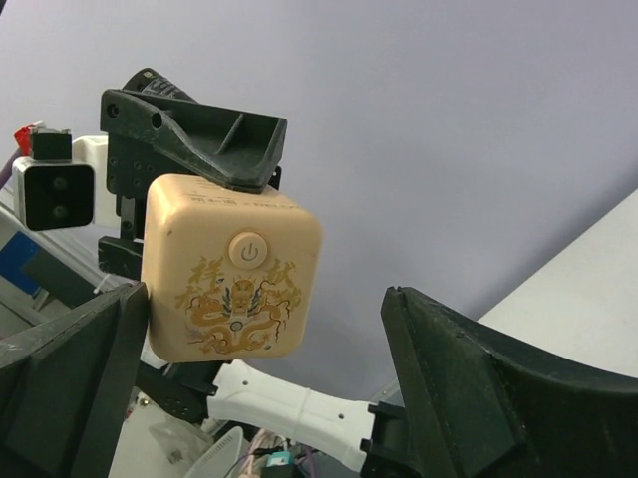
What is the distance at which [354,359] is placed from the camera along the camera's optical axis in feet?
2.725

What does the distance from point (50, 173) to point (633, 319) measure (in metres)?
0.606

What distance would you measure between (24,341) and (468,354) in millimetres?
92

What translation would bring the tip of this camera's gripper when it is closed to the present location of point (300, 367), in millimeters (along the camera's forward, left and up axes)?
(695, 19, -233)

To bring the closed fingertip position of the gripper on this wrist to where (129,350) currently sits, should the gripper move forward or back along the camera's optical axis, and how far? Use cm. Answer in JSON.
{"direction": "back", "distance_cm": 2.4}

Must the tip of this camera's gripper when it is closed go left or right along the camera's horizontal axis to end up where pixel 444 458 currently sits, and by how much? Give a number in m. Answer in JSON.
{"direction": "right", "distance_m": 0.047}

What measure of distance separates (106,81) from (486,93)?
58.7cm

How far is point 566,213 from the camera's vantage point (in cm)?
71.3

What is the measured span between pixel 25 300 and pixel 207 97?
2.897 metres

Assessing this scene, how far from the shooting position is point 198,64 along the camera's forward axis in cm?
64.9

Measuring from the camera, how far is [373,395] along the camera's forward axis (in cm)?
85.0

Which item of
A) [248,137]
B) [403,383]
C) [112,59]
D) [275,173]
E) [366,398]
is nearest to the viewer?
[403,383]

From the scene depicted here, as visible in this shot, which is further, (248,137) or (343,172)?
(343,172)

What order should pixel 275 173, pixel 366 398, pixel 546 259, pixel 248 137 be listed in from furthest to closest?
pixel 366 398, pixel 546 259, pixel 275 173, pixel 248 137

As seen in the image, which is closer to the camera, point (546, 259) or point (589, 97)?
point (589, 97)

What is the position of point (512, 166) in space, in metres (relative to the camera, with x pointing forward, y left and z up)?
(0.691, -0.294, 0.110)

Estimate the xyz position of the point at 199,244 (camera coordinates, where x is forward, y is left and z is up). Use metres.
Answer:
(0.130, 0.037, -0.002)

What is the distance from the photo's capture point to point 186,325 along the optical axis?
13.5cm

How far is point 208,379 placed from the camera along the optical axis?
51.0 centimetres

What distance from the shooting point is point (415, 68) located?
64.4 cm

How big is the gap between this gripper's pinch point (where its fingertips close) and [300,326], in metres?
0.019

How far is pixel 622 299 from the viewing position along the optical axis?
1.834 feet

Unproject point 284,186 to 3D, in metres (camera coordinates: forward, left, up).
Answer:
(0.715, 0.058, 0.086)

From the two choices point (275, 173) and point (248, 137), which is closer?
point (248, 137)

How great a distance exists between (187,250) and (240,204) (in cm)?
2.2

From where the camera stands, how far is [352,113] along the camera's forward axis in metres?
0.669

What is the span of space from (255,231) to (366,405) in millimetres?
436
